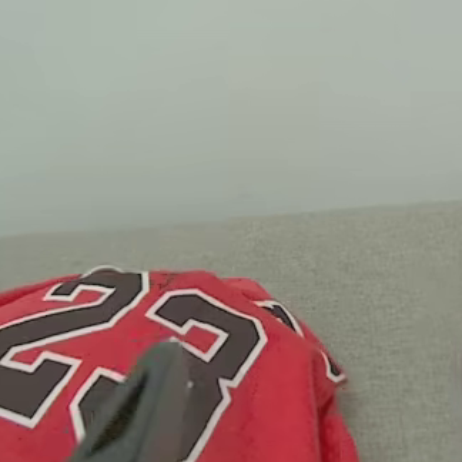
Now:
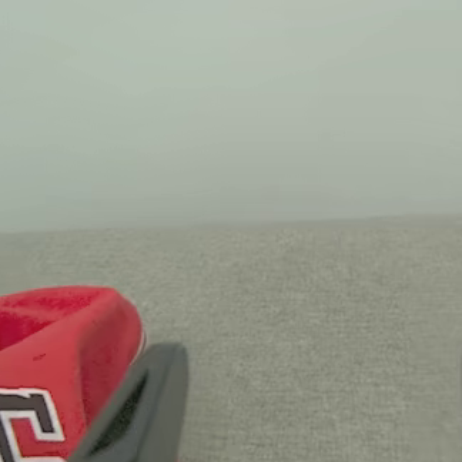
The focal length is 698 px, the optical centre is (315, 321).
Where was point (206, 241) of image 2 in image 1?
[176, 238]
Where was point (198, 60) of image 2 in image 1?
[164, 62]
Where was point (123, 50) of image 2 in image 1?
[89, 54]
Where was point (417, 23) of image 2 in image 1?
[377, 20]
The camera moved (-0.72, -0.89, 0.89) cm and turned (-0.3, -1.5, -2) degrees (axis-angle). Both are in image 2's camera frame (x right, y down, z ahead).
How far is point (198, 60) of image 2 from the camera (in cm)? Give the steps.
Same point in image 1: (164, 62)
Lens distortion: small
Without the rotation = (164, 62) rotated by (0.3, 1.5, 2) degrees = (192, 54)
Disparity in x = 192 − 198 = -6 px, too small to triangulate
Estimated depth ≈ 59.1 cm
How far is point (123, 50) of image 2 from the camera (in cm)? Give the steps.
Same point in image 1: (89, 54)
Lens distortion: small
Without the rotation = (89, 54) rotated by (0.3, 1.5, 2) degrees = (118, 45)
Disparity in x = 118 − 123 = -5 px, too small to triangulate
Estimated depth ≈ 59.2 cm
